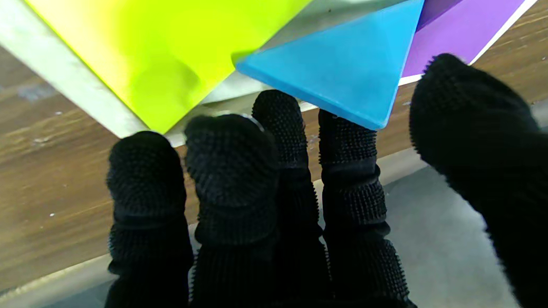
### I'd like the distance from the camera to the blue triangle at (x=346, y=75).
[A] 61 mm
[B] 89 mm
B

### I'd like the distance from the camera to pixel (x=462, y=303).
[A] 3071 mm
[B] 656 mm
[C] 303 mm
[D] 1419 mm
C

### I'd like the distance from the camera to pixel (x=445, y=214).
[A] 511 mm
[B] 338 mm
B

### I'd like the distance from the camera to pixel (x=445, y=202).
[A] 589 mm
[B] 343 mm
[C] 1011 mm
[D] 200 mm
B

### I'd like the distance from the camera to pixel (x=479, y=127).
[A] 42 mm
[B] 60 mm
B

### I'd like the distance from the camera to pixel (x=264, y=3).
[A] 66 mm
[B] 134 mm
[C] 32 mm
A

